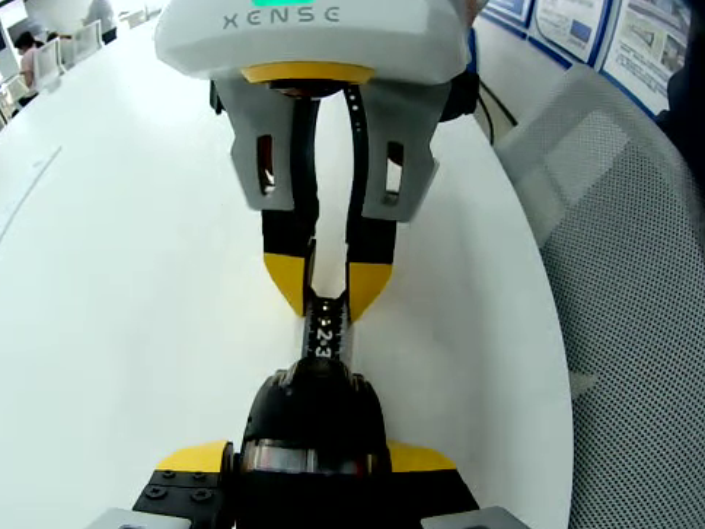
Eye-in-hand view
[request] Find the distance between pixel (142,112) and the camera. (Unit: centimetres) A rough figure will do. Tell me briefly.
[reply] That's 31 cm.
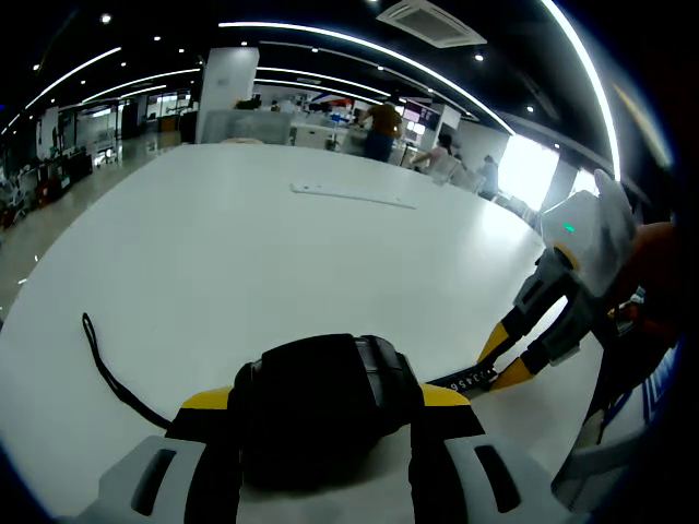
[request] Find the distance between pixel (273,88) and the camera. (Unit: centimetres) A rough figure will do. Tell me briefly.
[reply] That's 434 cm.
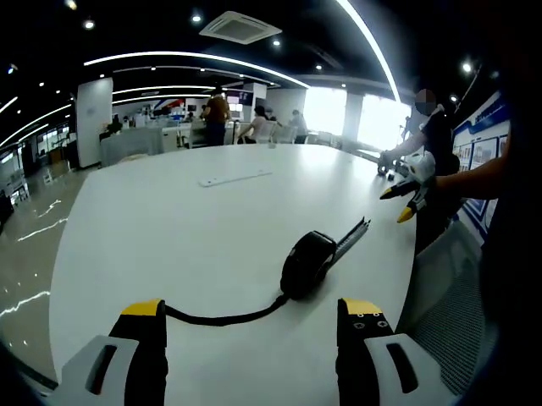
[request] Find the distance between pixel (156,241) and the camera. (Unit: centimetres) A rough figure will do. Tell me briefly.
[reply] That's 30 cm.
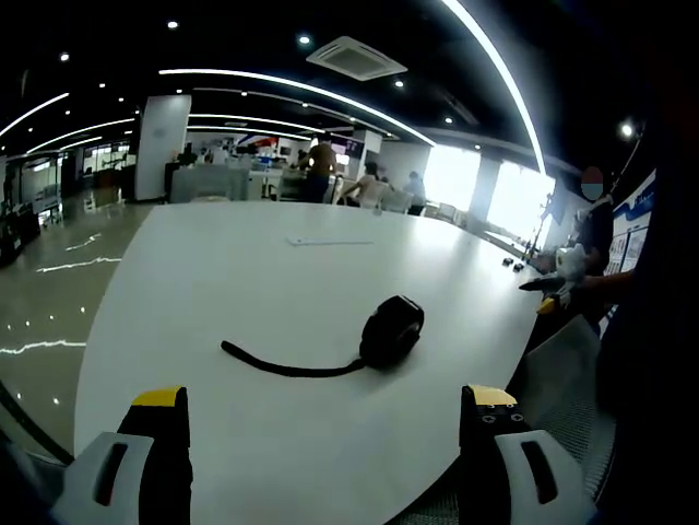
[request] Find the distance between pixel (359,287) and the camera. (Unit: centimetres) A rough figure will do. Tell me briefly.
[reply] That's 48 cm.
